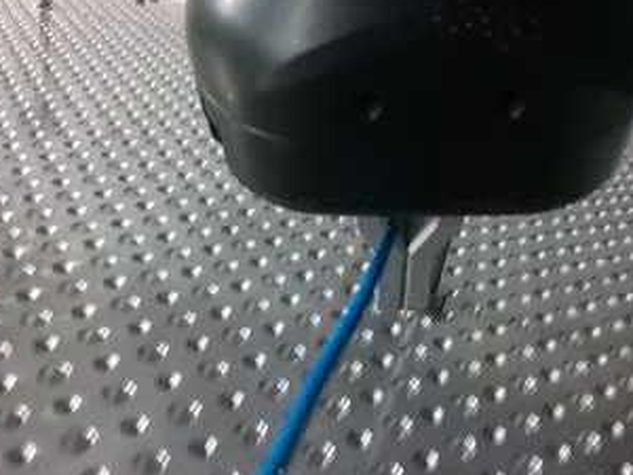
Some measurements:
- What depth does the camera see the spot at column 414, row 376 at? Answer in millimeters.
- Close to 215 millimeters.
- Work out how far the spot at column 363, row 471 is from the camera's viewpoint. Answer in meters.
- The camera is 0.175 meters from the spot at column 363, row 471.
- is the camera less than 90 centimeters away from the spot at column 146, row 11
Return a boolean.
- True
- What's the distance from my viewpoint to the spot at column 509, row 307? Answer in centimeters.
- Depth: 26.6 centimeters.
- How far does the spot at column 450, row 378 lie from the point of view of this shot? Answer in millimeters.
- That's 218 millimeters.
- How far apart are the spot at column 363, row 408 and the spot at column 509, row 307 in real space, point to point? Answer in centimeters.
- About 9.9 centimeters.
